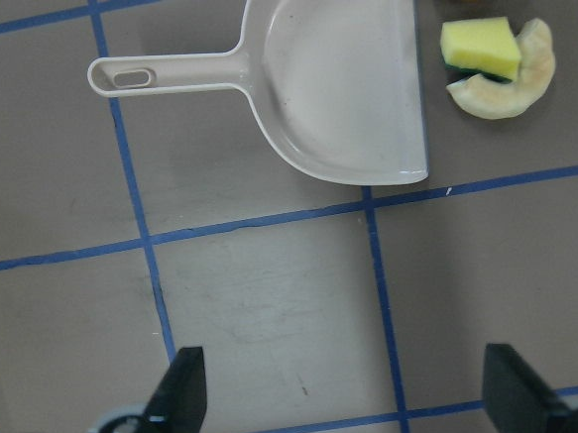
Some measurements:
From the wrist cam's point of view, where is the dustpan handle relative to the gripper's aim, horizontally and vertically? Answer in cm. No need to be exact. 14 left, then 13 up
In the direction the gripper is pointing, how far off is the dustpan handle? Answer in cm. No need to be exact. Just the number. 26
